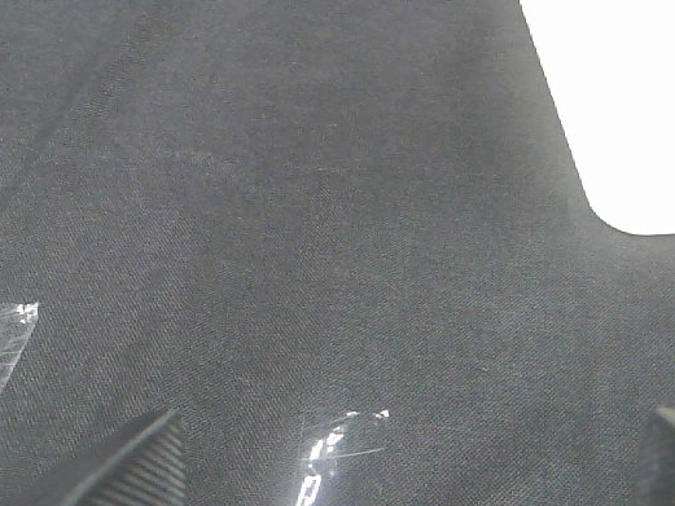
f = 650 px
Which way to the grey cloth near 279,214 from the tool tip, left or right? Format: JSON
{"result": "left"}
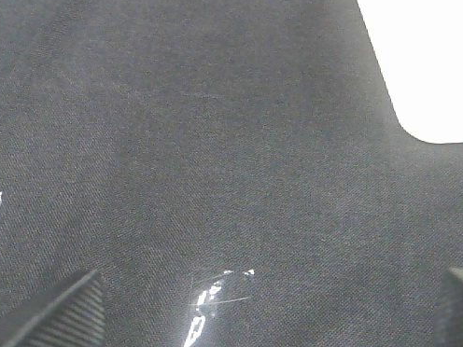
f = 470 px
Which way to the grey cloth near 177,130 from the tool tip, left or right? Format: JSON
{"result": "left"}
